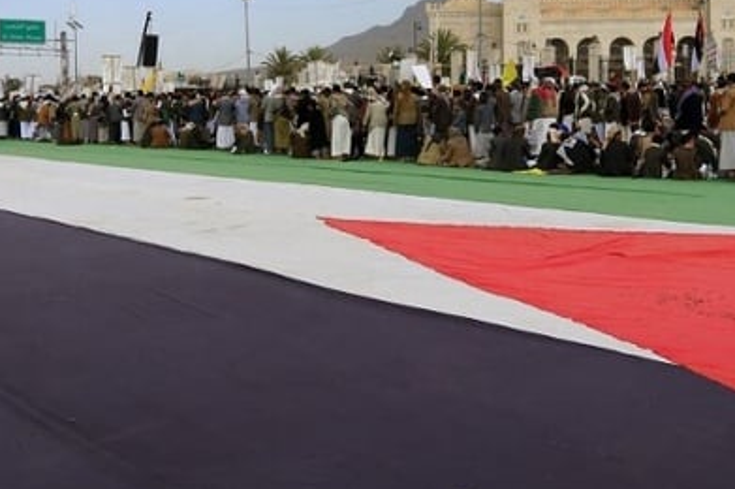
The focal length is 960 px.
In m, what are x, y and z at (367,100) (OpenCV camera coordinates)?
(0.01, -2.91, 19.07)

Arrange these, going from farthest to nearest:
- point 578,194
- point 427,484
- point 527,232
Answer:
point 578,194 > point 527,232 > point 427,484

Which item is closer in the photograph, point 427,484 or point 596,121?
point 427,484

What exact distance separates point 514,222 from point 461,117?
809 centimetres

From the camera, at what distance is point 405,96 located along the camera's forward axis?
1776 cm

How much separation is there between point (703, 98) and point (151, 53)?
1947 cm

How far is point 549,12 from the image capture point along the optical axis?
197 ft

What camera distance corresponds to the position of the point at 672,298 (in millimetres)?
5694

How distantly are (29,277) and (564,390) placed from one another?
4.04 meters

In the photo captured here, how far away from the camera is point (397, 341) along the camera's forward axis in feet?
15.8

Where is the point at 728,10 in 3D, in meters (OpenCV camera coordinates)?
(20.95, -13.55, 53.78)

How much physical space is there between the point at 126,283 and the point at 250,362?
209 centimetres

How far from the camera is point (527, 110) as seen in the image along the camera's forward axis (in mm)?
16426

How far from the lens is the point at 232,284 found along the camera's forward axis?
20.3 ft

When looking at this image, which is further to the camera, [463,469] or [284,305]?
[284,305]

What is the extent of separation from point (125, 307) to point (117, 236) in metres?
2.85

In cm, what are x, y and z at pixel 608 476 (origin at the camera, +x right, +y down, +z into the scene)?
(77, 73, 318)

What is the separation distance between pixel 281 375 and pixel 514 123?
12287 millimetres

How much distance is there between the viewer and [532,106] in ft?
53.8

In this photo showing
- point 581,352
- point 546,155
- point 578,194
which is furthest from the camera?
point 546,155

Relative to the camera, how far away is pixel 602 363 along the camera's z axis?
4407mm

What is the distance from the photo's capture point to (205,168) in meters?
16.5
